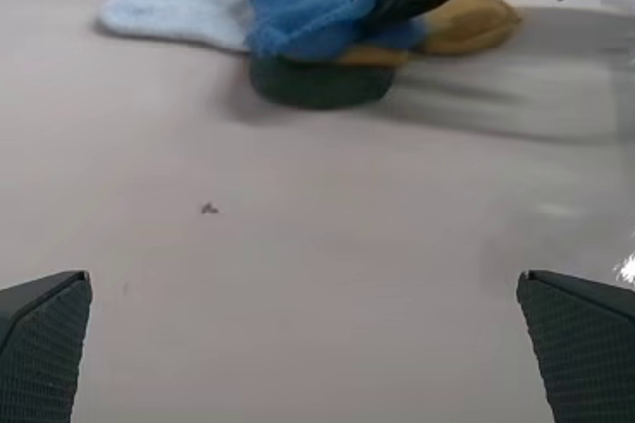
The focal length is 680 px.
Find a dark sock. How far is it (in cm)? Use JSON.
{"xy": [283, 81], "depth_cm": 32.6}
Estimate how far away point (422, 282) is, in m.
0.219
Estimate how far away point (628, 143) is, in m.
0.272
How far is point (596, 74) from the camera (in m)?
0.317
